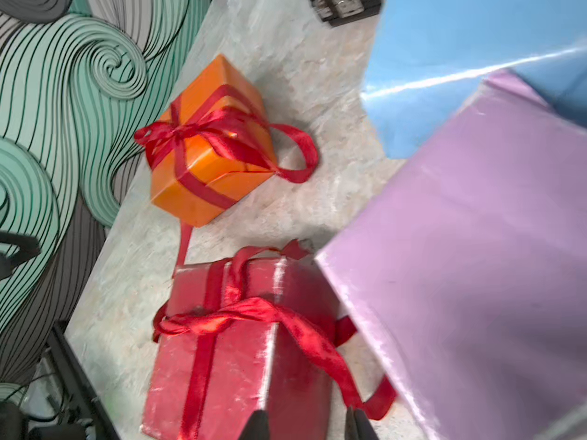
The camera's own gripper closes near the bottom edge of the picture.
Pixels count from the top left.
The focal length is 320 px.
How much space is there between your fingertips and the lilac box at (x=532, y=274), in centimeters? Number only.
11.1
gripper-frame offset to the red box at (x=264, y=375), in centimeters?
2.3 to the left; 6.8 down; 8.1 forward
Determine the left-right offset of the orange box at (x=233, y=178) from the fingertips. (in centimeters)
7.8 to the left
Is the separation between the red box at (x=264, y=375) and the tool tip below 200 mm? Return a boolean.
true
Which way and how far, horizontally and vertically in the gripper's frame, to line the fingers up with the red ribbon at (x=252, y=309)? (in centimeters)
3.3 to the left; 4.3 down
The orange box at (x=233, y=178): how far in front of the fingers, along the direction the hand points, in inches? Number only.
11.4
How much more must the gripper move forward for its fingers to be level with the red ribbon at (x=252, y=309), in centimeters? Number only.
11.1
